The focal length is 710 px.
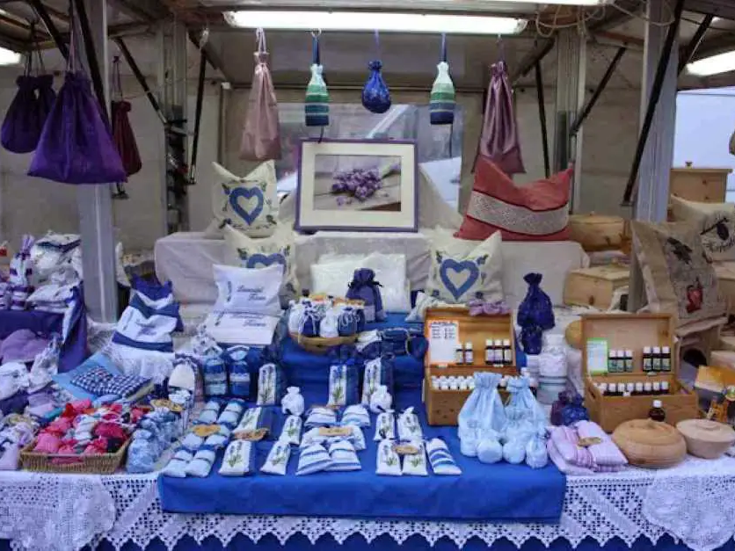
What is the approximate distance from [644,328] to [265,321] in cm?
168

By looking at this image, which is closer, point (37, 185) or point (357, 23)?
point (357, 23)

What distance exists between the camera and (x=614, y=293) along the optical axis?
12.2 ft

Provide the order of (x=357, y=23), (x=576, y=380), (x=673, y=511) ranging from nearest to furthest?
1. (x=673, y=511)
2. (x=576, y=380)
3. (x=357, y=23)

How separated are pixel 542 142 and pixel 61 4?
3983mm

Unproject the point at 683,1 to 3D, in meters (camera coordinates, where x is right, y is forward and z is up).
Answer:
(1.45, 3.24, 1.26)

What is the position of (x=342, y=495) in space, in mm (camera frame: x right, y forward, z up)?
(-83, 2369, -730)

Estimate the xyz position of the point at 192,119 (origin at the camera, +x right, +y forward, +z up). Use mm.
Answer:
(-1518, 6236, 1362)

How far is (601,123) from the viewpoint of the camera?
640 centimetres

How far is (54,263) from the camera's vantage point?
12.5 ft

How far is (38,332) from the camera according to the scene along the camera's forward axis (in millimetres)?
3576

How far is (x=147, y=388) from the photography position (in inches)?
120

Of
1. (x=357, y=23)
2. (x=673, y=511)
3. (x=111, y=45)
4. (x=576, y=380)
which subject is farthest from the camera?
(x=111, y=45)

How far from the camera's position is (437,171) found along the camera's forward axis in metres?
6.55

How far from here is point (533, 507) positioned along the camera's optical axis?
2.37 m

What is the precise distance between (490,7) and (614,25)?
93 cm

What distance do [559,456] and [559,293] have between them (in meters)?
1.68

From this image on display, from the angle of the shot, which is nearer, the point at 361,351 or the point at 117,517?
the point at 117,517

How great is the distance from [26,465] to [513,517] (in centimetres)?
167

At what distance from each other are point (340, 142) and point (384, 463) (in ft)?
8.43

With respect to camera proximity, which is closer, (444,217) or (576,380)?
(576,380)

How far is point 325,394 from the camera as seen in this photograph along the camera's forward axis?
10.4 ft

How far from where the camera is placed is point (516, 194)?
4051 millimetres
